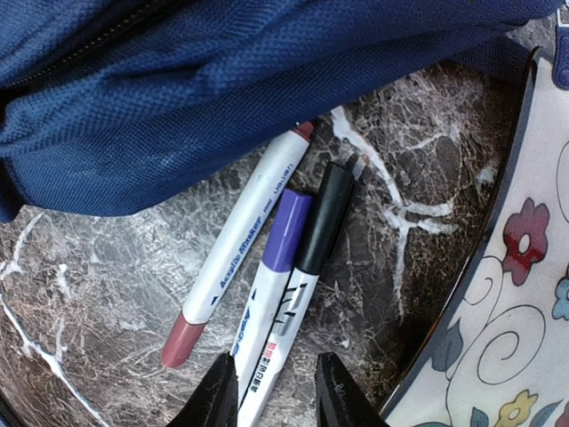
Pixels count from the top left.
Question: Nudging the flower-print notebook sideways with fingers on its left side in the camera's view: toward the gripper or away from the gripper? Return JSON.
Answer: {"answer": "away from the gripper"}

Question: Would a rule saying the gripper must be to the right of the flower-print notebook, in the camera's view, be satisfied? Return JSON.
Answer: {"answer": "no"}

